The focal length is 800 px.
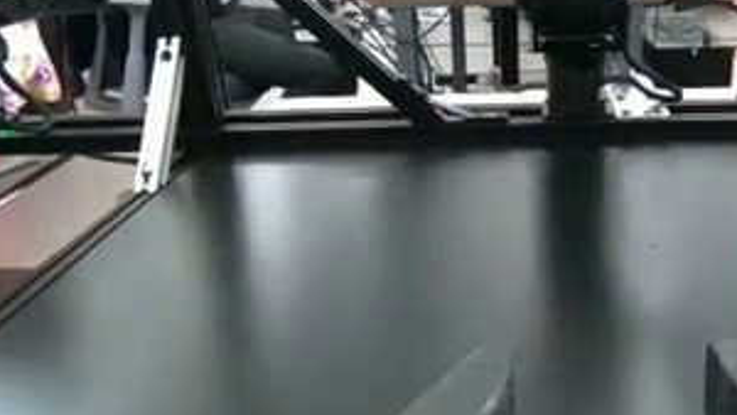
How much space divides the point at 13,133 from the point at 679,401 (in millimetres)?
919

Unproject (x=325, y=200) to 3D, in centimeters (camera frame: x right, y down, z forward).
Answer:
(-3.5, -0.6, 73.3)

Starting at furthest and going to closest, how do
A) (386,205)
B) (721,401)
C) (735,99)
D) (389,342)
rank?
(735,99) > (386,205) > (389,342) > (721,401)

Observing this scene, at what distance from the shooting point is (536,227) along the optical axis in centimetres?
61.5

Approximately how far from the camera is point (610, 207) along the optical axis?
0.636 metres

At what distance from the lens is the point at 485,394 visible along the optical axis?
0.086 metres

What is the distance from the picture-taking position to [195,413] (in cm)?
44.0

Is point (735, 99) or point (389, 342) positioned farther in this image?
point (735, 99)

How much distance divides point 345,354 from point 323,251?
0.160 meters

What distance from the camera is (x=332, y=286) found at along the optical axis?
565 millimetres

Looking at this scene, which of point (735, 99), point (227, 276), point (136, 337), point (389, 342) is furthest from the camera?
point (735, 99)

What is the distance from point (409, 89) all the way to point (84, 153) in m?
0.403

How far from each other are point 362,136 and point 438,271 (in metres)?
0.372

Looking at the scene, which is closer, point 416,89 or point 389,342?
point 389,342

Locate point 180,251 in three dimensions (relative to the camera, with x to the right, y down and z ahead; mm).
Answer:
(-141, 35, 658)

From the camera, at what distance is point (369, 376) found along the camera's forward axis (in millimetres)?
446

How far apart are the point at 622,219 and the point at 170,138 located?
1.597 ft

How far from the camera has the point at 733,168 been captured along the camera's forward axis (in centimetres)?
69.4

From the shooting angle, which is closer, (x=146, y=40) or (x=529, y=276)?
(x=529, y=276)

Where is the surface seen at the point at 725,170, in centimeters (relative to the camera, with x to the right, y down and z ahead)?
(32.6, -3.5, 68.9)

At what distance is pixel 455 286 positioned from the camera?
0.537 meters

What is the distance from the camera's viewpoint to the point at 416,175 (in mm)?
771

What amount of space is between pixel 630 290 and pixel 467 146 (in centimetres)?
37.0
